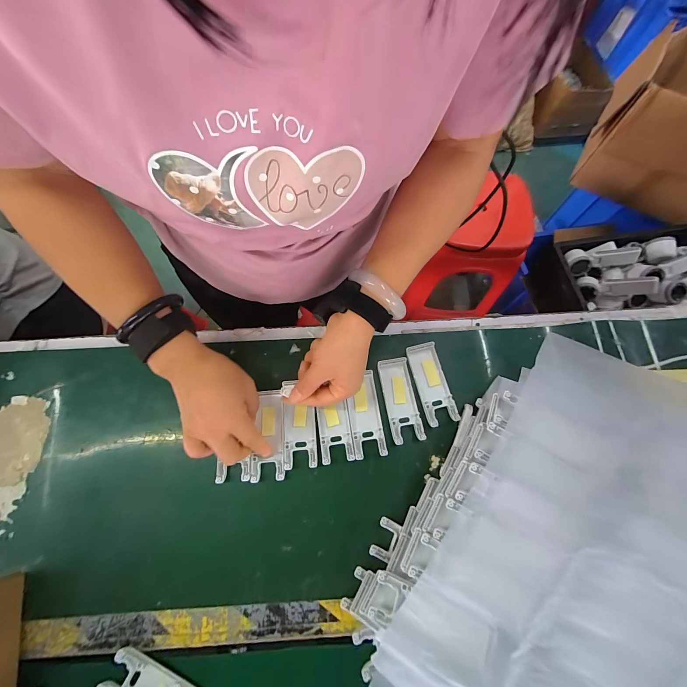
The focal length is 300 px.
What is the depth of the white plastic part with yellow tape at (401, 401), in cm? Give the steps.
Edges: (382, 360), (403, 444)
Real span: about 10.9 cm
Span in the image = sqrt((403 - 382)^2 + (444 - 360)^2) = 87 px
Depth = focal length * real span / span in the image = 300 * 10.9 / 87 = 37.6 cm
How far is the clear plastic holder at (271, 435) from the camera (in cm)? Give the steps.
Edges: (273, 391), (276, 480)
Real span: about 11.0 cm
Span in the image = sqrt((276 - 273)^2 + (480 - 391)^2) = 89 px
Depth = focal length * real span / span in the image = 300 * 11.0 / 89 = 37.1 cm
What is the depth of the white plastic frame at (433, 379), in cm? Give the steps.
Edges: (411, 346), (437, 426)
Real span: about 10.9 cm
Span in the image = sqrt((437 - 411)^2 + (426 - 346)^2) = 84 px
Depth = focal length * real span / span in the image = 300 * 10.9 / 84 = 38.9 cm
